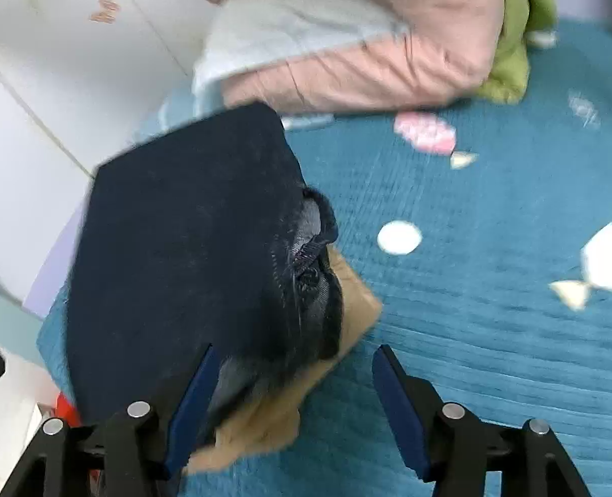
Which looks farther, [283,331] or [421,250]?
[421,250]

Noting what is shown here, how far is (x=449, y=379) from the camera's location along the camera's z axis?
201 millimetres

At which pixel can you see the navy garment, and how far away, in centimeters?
[187,266], 20.1 centimeters

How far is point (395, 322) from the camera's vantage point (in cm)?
24.4

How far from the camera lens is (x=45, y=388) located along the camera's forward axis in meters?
0.424

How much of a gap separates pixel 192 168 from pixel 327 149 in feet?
0.696

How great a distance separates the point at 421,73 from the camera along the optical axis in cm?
30.6

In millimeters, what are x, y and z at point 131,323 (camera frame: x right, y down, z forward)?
(-121, 51, 188)

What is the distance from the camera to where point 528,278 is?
0.215 m

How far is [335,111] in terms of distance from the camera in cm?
40.7

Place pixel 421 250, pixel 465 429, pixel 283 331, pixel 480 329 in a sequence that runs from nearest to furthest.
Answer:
pixel 465 429 < pixel 283 331 < pixel 480 329 < pixel 421 250

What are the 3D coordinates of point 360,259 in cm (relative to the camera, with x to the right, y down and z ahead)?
(5.2, 1.0, 29.3)

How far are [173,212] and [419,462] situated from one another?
0.228 metres

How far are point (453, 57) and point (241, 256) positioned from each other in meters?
0.317

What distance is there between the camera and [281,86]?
0.399 metres

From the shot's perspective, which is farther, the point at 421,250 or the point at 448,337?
the point at 421,250

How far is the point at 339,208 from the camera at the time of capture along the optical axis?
34.0cm

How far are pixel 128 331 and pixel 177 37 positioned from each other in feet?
2.585
